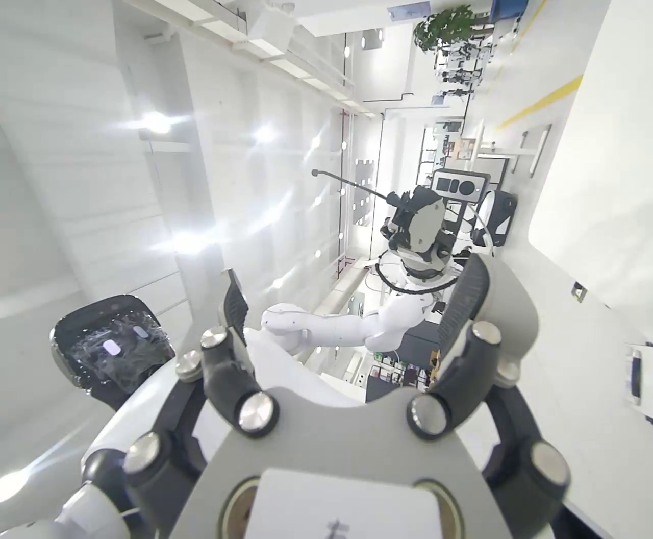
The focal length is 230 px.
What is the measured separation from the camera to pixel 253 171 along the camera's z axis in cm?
448.1

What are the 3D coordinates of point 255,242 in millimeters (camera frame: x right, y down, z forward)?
(-1919, -199, 4796)

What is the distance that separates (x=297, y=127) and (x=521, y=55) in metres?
4.41

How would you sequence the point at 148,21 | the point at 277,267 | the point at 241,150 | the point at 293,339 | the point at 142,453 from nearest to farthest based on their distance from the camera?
1. the point at 142,453
2. the point at 293,339
3. the point at 148,21
4. the point at 241,150
5. the point at 277,267

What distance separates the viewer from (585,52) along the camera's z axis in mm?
1731

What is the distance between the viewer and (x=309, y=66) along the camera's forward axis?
488.3cm

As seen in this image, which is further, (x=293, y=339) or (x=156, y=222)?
(x=156, y=222)

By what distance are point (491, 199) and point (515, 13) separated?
139.68 inches

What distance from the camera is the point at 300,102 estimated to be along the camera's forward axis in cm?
552.5

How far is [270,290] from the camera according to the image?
5.55 meters

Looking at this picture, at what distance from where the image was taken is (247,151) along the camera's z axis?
14.092 ft

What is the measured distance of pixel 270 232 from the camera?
5.18 metres

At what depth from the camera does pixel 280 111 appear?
5.02m

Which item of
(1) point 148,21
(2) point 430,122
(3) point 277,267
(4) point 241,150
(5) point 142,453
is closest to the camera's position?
(5) point 142,453

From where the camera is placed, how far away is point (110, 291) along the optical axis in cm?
262.5

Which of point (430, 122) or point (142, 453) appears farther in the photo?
point (430, 122)

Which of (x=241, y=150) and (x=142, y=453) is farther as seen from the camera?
(x=241, y=150)

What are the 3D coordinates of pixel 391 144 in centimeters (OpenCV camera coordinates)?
(145.0, -346.6, 730.9)

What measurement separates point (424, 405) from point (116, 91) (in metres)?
3.72

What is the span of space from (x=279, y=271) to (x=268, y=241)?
0.94 metres

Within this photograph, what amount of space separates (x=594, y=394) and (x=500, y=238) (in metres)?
2.04

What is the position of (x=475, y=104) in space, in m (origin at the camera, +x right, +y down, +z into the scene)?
(3.408, -3.885, 5.997)

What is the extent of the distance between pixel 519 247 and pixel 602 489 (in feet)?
6.42
